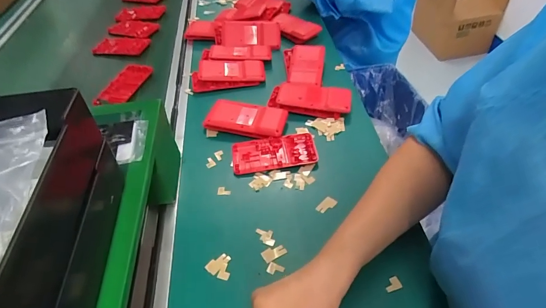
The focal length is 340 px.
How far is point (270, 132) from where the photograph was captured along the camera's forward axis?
522mm

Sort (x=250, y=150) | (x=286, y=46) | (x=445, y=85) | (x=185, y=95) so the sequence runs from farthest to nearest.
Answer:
(x=445, y=85) > (x=286, y=46) > (x=185, y=95) > (x=250, y=150)

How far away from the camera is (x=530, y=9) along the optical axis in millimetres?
1631

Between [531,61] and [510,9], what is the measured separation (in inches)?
71.59

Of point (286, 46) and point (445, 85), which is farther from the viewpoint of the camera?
point (445, 85)

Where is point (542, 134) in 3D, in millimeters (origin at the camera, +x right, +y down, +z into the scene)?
(179, -13, 228)

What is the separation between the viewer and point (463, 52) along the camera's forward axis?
70.70 inches

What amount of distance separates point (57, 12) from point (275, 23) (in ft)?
2.35

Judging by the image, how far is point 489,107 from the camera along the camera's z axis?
9.77 inches

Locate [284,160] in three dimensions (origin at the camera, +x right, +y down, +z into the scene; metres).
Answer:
(0.017, 0.010, 0.502)

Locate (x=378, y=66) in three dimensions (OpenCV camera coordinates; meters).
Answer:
(0.279, -0.230, 0.906)

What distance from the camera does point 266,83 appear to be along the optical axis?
65.5 centimetres

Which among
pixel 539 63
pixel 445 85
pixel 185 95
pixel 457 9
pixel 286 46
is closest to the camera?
pixel 539 63

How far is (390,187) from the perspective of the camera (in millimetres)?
367

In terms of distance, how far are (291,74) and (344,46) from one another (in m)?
0.41

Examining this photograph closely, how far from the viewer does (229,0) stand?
893 mm

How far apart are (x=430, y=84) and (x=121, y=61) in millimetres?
1693

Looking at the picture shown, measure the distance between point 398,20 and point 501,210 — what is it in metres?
0.81

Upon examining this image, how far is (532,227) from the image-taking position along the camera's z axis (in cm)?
22.6

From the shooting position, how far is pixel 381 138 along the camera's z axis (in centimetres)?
79.4

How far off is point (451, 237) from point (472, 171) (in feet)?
0.19

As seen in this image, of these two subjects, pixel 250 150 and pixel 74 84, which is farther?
pixel 74 84
